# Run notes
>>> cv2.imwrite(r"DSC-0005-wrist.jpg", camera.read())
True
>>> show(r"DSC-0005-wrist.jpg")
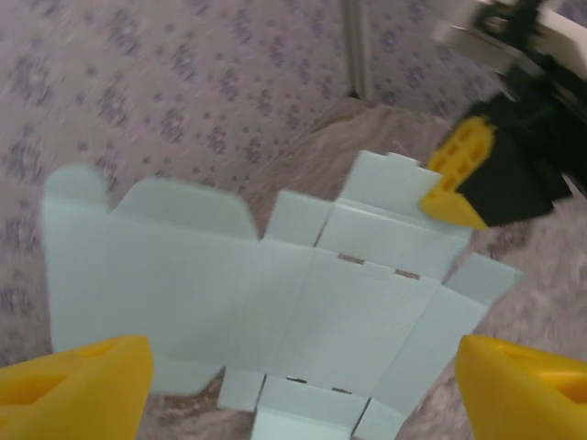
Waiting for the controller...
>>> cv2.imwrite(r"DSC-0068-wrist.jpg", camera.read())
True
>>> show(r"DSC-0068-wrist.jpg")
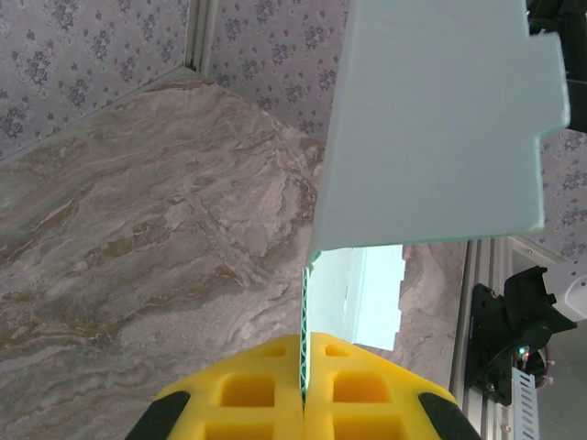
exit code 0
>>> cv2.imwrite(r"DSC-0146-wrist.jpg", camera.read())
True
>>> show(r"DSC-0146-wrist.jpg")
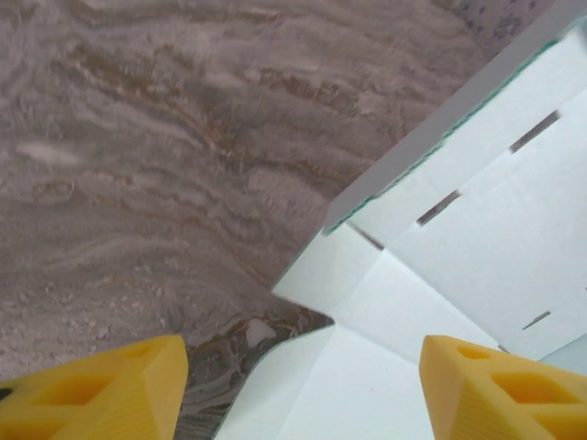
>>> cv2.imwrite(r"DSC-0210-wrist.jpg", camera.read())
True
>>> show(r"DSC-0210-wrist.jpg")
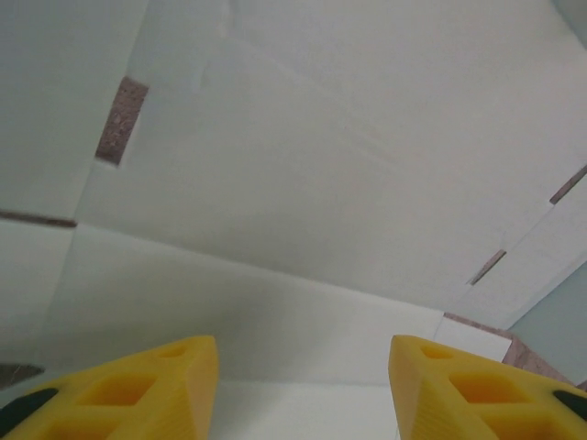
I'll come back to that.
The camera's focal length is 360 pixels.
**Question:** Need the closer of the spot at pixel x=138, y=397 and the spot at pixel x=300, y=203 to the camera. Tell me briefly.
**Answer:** The spot at pixel x=138, y=397.

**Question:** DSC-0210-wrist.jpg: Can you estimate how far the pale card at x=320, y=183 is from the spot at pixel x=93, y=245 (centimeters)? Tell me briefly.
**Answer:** Straight line: 5.9 cm.

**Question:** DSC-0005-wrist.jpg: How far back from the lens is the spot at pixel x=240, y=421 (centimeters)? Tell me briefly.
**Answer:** 38.9 cm.

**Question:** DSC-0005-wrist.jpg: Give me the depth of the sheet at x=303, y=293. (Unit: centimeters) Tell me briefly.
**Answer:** 27.2 cm or so.

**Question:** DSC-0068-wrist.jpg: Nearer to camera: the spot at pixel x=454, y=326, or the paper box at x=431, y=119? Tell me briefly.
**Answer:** That's the paper box at x=431, y=119.

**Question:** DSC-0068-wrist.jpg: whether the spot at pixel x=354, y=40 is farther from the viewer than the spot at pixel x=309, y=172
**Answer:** No.

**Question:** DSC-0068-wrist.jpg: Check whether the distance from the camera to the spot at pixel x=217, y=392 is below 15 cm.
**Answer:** Yes.

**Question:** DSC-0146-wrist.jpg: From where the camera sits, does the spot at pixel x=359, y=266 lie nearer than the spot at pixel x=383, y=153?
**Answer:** Yes.

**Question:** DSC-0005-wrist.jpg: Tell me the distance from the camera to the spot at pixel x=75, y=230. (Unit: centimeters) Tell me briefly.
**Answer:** Approximately 22.6 cm.

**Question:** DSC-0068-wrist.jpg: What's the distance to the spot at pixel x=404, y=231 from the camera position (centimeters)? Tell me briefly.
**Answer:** About 7.0 cm.

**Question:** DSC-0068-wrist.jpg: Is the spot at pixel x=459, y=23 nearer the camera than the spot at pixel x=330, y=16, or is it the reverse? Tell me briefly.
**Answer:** Closer: the spot at pixel x=459, y=23

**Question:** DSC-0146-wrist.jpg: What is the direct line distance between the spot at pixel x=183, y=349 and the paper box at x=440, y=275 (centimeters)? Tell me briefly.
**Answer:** They're about 12.8 cm apart.

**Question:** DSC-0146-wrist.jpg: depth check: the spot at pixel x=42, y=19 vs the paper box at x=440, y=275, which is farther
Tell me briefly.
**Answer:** The more distant is the spot at pixel x=42, y=19.

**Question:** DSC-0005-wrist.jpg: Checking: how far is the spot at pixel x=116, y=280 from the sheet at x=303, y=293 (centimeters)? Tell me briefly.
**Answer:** I'd say 13.2 cm.

